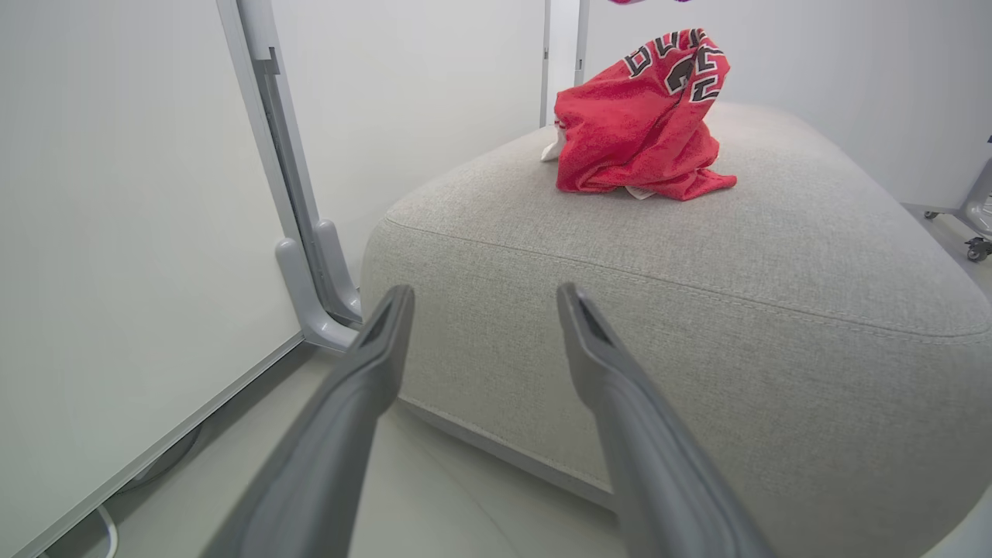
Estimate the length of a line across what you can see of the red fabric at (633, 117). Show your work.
True size ≈ 12.1 cm
Edge pixels: (560, 122), (705, 113)
Size in the image = √((705 - 560)² + (122 - 113)²) = 145 px
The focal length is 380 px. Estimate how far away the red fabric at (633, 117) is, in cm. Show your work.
Depth = focal length · true size / size in the image = 380 · 12.1 / 145 = 31.7 cm
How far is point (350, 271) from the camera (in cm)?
72.8
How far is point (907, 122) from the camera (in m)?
0.919
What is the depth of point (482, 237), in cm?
34.7
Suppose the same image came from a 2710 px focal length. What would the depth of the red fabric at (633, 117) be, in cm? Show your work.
Depth = focal length · true size / size in the image = 2710 · 12.1 / 145 = 226.1 cm
